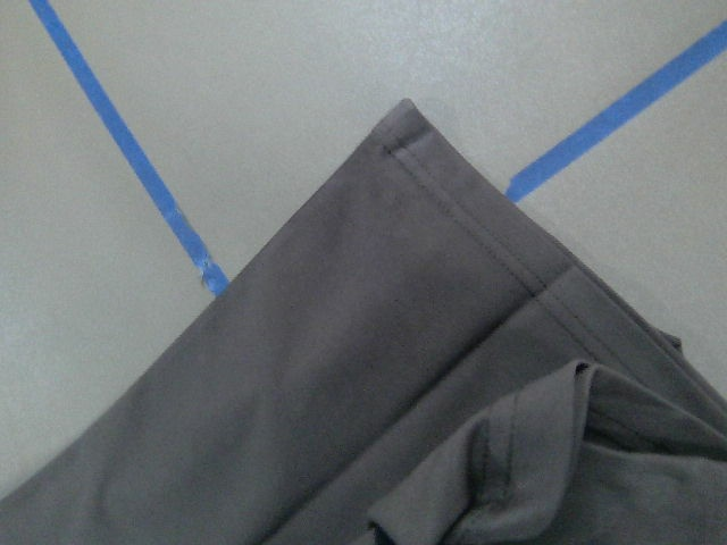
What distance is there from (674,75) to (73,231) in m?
0.293

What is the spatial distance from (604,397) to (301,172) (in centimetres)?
16.2

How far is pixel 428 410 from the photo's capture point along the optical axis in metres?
0.225

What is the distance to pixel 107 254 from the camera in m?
0.271

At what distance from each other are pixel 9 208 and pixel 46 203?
0.079 ft

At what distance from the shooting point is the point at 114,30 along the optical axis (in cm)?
28.1

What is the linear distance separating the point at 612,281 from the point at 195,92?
8.49 inches

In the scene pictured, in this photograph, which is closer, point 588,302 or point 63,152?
point 588,302

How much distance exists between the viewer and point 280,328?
0.243 m

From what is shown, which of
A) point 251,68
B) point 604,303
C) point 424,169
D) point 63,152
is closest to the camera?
point 604,303

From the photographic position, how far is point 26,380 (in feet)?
0.904

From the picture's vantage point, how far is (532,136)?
0.738 ft

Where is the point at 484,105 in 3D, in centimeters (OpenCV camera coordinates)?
(5.2, -7.3, 23.1)

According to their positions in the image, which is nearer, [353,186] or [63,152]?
[353,186]

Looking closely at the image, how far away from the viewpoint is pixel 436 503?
0.662 ft

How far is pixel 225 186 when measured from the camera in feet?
0.847

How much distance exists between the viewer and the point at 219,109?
0.861 ft

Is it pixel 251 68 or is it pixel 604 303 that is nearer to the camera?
pixel 604 303

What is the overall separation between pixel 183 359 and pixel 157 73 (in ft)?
0.486

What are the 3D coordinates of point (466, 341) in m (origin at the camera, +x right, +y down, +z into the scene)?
(0.043, 0.030, 0.222)

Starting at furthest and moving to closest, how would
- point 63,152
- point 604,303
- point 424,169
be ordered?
point 63,152 > point 424,169 > point 604,303

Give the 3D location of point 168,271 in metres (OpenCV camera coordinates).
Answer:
(-0.098, 0.001, 0.262)

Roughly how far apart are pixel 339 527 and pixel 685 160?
0.211m
